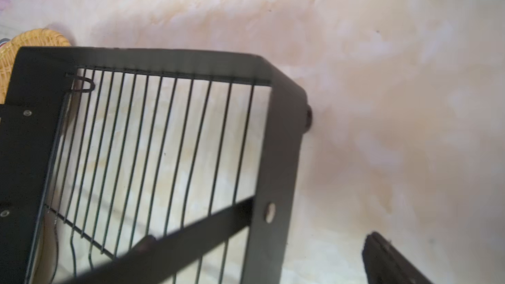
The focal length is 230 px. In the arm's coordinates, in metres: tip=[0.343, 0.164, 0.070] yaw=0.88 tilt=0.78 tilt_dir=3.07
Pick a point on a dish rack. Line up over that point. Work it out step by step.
Dish rack: pixel (143, 170)
Spot straight below the gripper: (268, 239)
Gap right in the picture ≈ -0.156 m
Gap up in the picture ≈ 0.020 m
Picture right, in the arm's axes = (cos(yaw), sin(yaw)) = (cos(0.88), sin(0.88)) = (0.637, 0.771)
Picture up, in the arm's axes = (-sin(yaw), cos(yaw)) = (-0.771, 0.637)
Move = gap right · picture right + gap up · picture up = -0.156 · (0.637, 0.771) + 0.020 · (-0.771, 0.637) = (-0.115, -0.108) m
Target = tip + move = (0.343, 0.164) + (-0.115, -0.108) = (0.228, 0.056) m
Length of the move = √((-0.115)² + (-0.108)²) = 0.158 m
Lined up before the move (within 0.02 m)? 0.158 ≥ 0.02, so no
